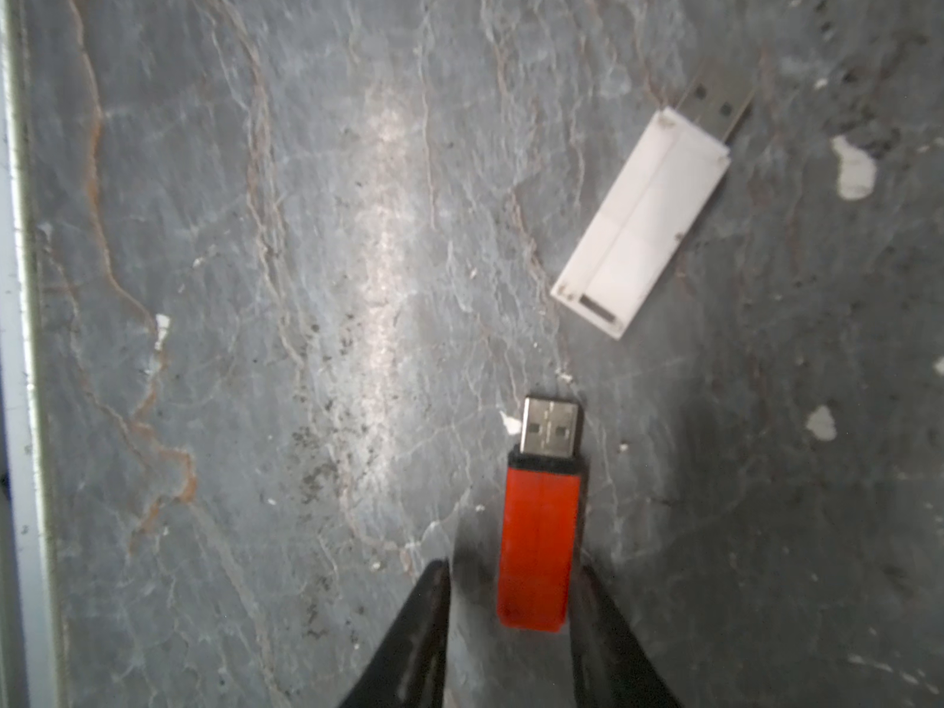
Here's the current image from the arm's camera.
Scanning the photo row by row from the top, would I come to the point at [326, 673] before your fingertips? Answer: no
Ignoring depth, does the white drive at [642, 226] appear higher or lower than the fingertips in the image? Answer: higher
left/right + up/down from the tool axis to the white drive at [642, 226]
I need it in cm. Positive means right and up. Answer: (+2.6, +7.3)
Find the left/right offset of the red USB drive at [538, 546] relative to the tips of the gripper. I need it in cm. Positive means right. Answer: +0.5
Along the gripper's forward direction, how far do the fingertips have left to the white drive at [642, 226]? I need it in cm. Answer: 2.2
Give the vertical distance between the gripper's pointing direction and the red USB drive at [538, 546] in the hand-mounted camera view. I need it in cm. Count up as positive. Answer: +1.1
